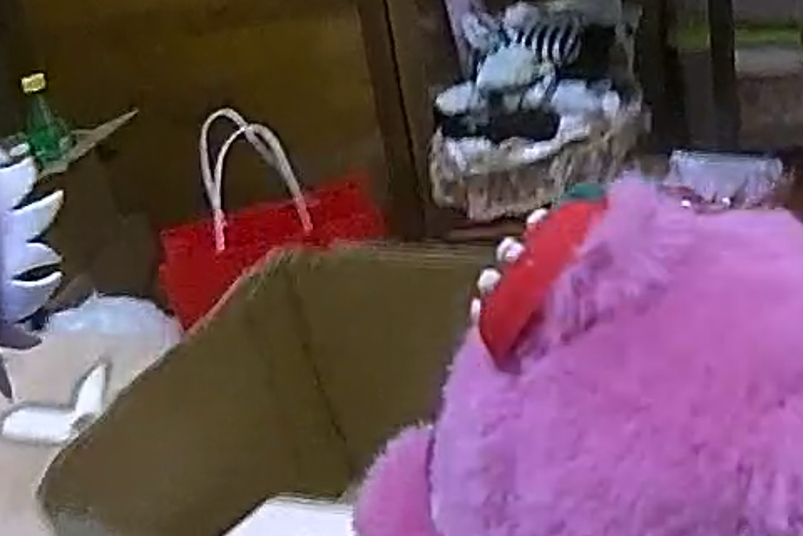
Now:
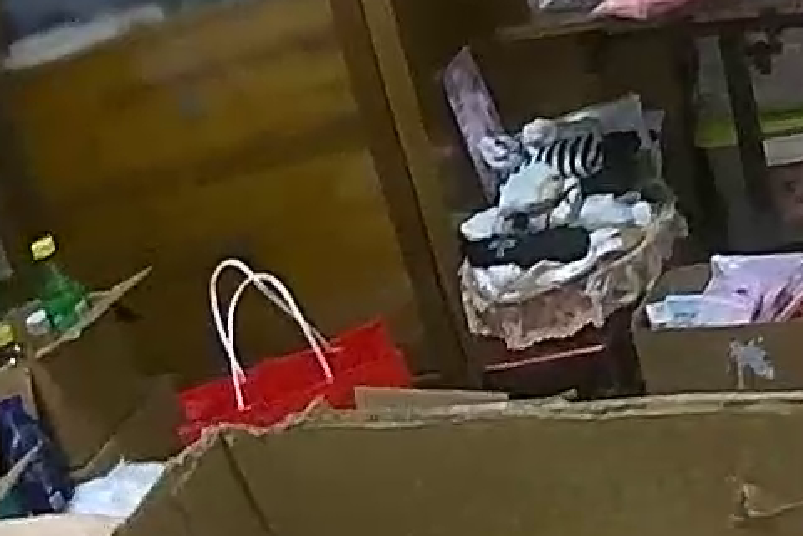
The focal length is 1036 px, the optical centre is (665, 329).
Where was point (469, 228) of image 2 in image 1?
[444, 100]
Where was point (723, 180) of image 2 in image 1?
[691, 82]
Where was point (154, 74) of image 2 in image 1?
out of view
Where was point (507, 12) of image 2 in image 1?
out of view
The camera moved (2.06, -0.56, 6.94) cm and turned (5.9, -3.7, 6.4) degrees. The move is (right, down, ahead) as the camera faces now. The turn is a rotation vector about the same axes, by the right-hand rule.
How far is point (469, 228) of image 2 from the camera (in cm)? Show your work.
Match in image 1: (444, 100)
Lens distortion: too large to triangulate
Depth by eye ≈ 136.6 cm
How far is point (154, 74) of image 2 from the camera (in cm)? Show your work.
Match in image 1: out of view, so can't triangulate
Depth by eye ≈ 135.5 cm
